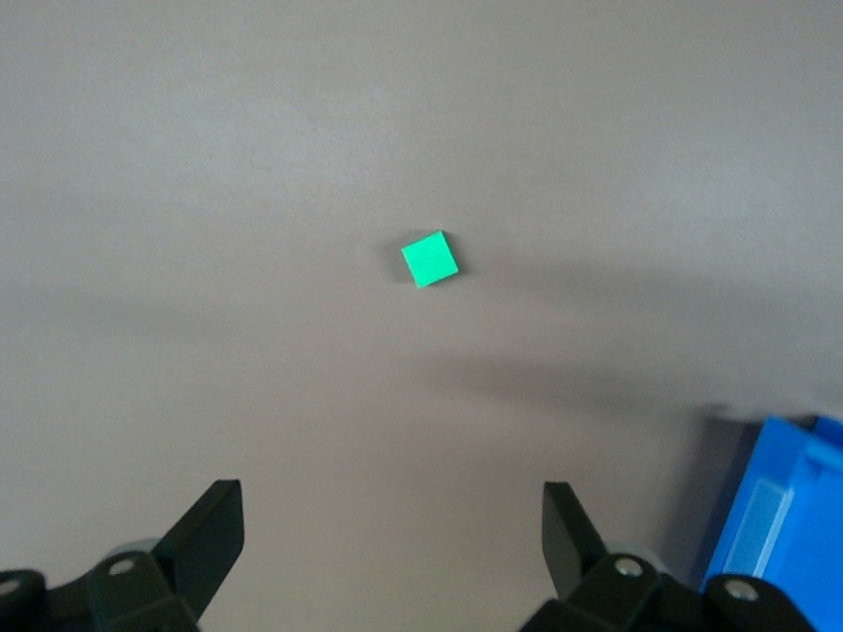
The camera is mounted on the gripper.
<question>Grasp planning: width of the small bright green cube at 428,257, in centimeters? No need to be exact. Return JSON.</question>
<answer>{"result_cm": 4}</answer>
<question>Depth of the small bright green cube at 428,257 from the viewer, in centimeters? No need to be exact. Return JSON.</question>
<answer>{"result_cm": 42}</answer>
